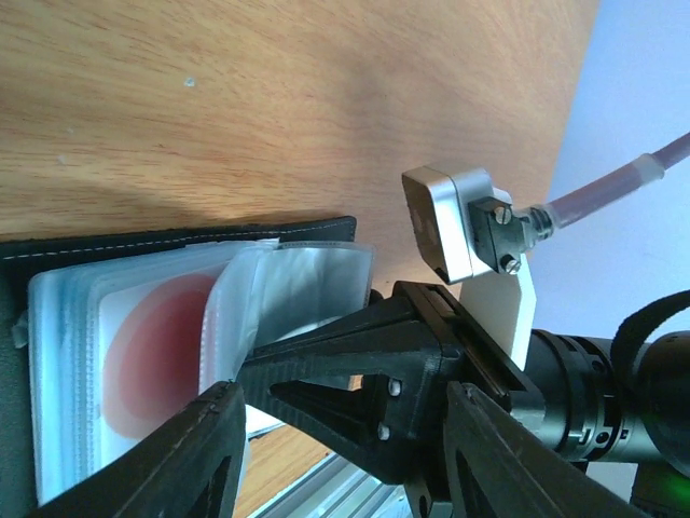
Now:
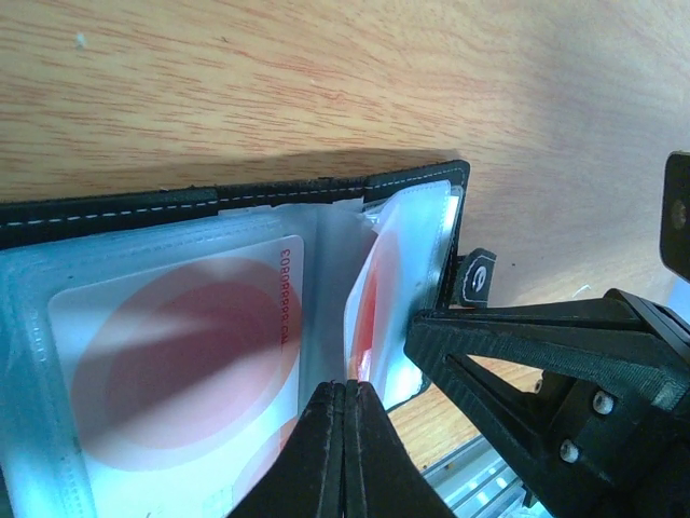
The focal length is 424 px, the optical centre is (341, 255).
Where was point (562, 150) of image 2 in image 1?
hidden
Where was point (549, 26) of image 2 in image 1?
[399, 105]
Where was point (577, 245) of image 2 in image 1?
hidden
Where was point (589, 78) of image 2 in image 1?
[434, 136]
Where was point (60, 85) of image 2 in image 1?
[46, 191]
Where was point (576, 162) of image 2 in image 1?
hidden
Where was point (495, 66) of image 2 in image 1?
[360, 137]
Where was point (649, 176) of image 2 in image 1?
hidden
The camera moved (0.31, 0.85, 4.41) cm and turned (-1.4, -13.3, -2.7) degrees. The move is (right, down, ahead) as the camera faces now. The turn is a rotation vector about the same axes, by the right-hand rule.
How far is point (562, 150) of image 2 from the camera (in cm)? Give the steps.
Match in image 1: hidden, so can't triangulate
Depth ~ 21.5 cm
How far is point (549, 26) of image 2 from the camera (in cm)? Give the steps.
Match in image 1: (399, 105)
Lens distortion: small
Corrected for the turn = (399, 105) rotated by (1.4, 13.3, 2.7) degrees = (514, 89)
Shift in y = 89 - 26 = 63 px
Pixels from centre = 89 - 255 = -166 px
Depth = (focal length * move down - pixels from centre * move ahead) / shift = (424 * 0.85 - (-166) * 4.41) / 63 = (360.4 - (-732.06)) / 63 = 1092.46 / 63 = 17.3 cm
